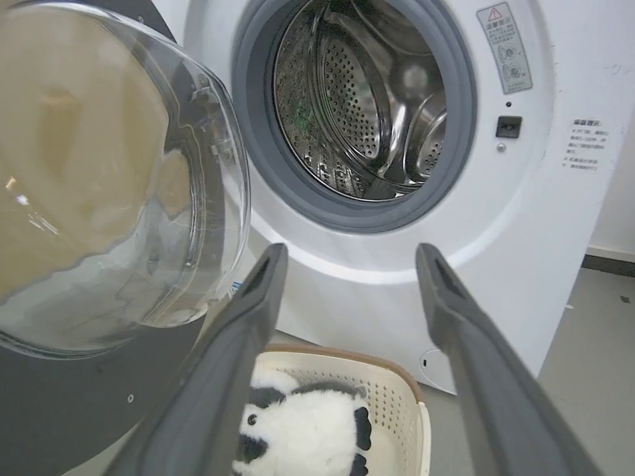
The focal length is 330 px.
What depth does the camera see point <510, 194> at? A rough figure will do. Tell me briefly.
Around 341 millimeters.

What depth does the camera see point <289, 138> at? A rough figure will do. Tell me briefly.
Around 587 millimeters.

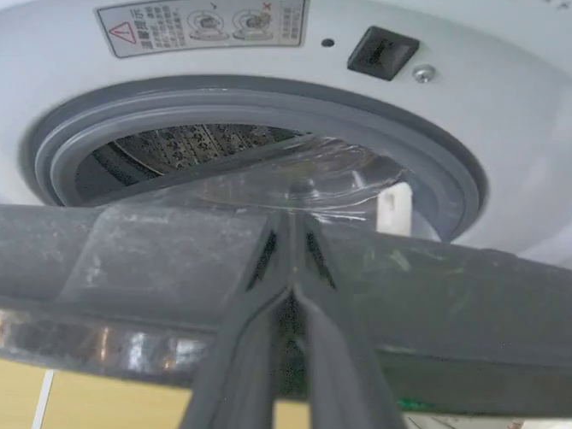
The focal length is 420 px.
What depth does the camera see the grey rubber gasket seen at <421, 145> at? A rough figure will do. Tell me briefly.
Around 227 millimeters.

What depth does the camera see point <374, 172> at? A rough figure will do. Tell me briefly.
Around 293 millimeters.

